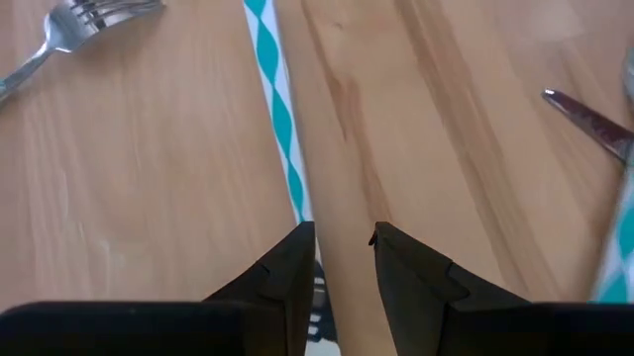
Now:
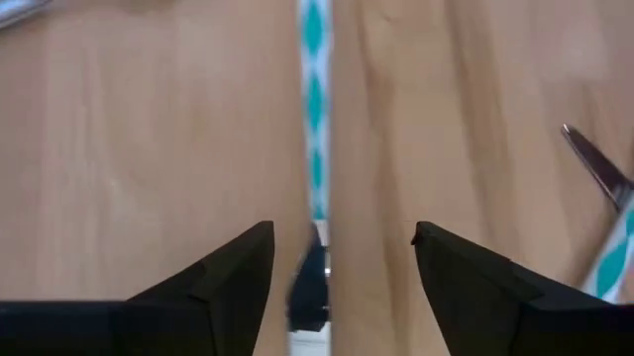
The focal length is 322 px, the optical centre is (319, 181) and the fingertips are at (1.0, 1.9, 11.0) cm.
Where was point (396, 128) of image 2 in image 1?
[369, 129]
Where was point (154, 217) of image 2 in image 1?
[147, 267]
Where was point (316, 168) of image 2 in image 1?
[294, 186]
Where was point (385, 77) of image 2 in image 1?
[348, 82]
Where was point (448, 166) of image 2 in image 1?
[432, 155]
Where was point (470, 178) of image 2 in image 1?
[457, 161]
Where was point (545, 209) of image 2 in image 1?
[544, 179]
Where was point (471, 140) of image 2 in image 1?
[450, 125]
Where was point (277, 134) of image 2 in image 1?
[252, 163]
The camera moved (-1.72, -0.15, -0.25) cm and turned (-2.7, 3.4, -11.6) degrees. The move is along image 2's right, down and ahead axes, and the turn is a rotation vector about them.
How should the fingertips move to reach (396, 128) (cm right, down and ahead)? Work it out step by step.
Same point in image 1: (369, 129)
Lens distortion: small
Without the rotation = (369, 129) rotated by (2.7, -3.4, 11.6) degrees = (361, 123)
Parallax in x = 361 - 396 = -35 px
Pixels from centre = 361 - 319 = 42 px
Depth = (focal length * move right - pixels from centre * move ahead) / parallax = (322 * (-1.72) - 42 * (-0.25)) / (-35) = (-553.84 - (-10.5)) / (-35) = -543.34 / (-35) = 15.5 cm
Right of the camera = (x - centre x) * depth / focal length = (396 - 319) * 15.5 / 322 = 3.7 cm
Down from the camera = (y - centre y) * depth / focal length = (128 - 181) * 15.5 / 322 = -2.6 cm
Offset = (right, down, depth) - fingertips = (3.7, -2.6, 15.5) - (1.0, 1.9, 11.0) = (2.7, -4.5, 4.5) cm
Between the fingers? no
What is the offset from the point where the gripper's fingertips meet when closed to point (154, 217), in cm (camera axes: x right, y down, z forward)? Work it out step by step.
Same point in image 1: (147, 267)
Lens distortion: small
Without the rotation = (147, 267) rotated by (2.7, -3.4, 11.6) degrees = (111, 215)
Parallax in x = 111 - 154 = -43 px
Pixels from centre = 111 - 319 = -208 px
Depth = (focal length * move right - pixels from centre * move ahead) / parallax = (322 * (-1.72) - (-208) * (-0.25)) / (-43) = (-553.84 - 52) / (-43) = -605.84 / (-43) = 14.1 cm
Right of the camera = (x - centre x) * depth / focal length = (154 - 319) * 14.1 / 322 = -7.2 cm
Down from the camera = (y - centre y) * depth / focal length = (217 - 181) * 14.1 / 322 = 1.6 cm
Offset = (right, down, depth) - fingertips = (-7.2, 1.6, 14.1) - (1.0, 1.9, 11.0) = (-8.2, -0.3, 3.1) cm
Between the fingers? no
